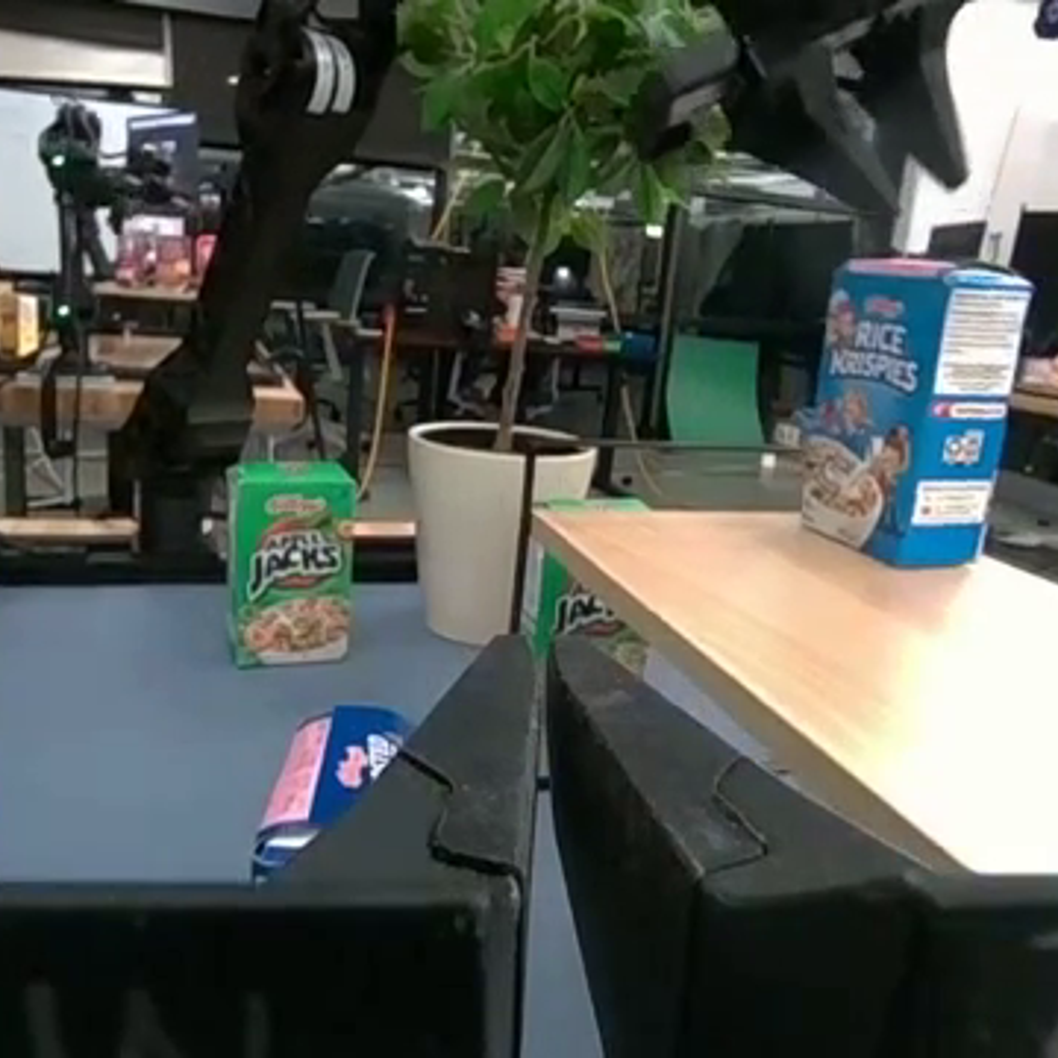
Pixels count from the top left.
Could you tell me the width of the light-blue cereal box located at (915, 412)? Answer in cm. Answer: 8.3 centimetres.
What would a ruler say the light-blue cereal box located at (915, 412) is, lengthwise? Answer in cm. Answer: 12.0 centimetres.
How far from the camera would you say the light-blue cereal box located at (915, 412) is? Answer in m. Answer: 0.378 metres.
